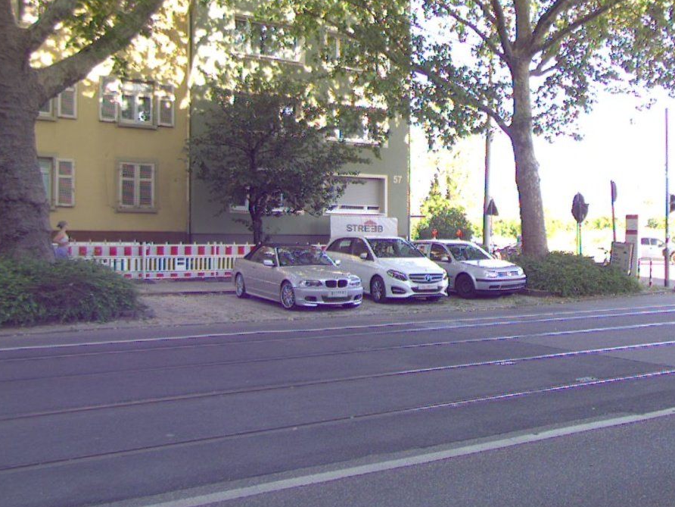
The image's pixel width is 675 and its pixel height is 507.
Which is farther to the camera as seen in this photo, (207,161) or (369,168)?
(369,168)

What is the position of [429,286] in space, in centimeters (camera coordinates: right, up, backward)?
(220, -75, -1764)

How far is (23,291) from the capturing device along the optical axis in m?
13.2

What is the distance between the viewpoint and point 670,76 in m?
25.7

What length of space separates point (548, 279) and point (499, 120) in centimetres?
549

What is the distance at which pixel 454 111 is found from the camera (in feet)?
64.9

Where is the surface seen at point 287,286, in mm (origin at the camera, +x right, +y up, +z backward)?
(-1042, -657, -16013)

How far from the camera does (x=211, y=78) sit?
2817 cm

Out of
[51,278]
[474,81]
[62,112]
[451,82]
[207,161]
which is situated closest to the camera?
[51,278]

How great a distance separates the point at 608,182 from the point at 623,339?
12730 millimetres

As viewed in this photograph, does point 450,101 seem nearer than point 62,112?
Yes

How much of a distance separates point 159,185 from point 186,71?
425 cm

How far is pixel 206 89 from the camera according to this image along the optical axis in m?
28.0

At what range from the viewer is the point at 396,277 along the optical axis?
57.0ft

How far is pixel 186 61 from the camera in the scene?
2814cm

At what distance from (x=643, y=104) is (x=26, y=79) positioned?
20.1 meters

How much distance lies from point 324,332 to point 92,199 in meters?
18.3

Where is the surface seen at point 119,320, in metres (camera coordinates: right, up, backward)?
(-3.82, -1.14, -13.42)

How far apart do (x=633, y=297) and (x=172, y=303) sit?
10.5m

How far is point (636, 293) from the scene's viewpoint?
18.7m

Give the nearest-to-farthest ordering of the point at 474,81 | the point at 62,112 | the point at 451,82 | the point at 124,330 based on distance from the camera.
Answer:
the point at 124,330
the point at 451,82
the point at 474,81
the point at 62,112

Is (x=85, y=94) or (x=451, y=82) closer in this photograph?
(x=451, y=82)

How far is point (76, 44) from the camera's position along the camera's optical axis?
15925 millimetres
